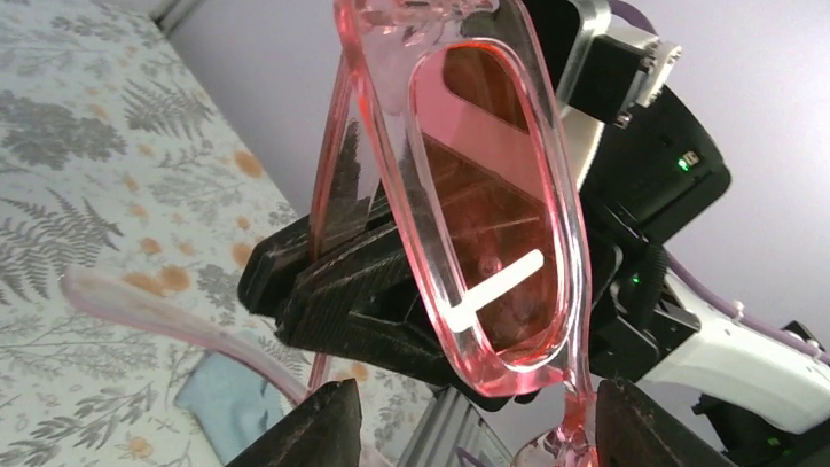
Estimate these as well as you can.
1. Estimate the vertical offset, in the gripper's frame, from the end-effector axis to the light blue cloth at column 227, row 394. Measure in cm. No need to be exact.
The gripper should go 27 cm down.
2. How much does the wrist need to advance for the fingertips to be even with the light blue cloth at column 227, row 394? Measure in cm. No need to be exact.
Roughly 28 cm ahead of the tips.
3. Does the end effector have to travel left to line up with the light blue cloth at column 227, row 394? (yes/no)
Yes.
